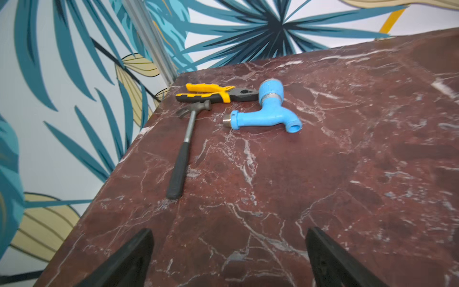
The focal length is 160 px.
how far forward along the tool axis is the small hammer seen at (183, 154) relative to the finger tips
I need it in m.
0.138m

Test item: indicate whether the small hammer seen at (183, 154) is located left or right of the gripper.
left

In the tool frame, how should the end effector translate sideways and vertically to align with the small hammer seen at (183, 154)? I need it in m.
left 0.065m, down 0.031m

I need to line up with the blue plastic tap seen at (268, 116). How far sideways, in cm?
right 5.5cm

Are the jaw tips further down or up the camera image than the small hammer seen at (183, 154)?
down

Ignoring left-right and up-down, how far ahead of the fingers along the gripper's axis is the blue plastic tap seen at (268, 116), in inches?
6.0in

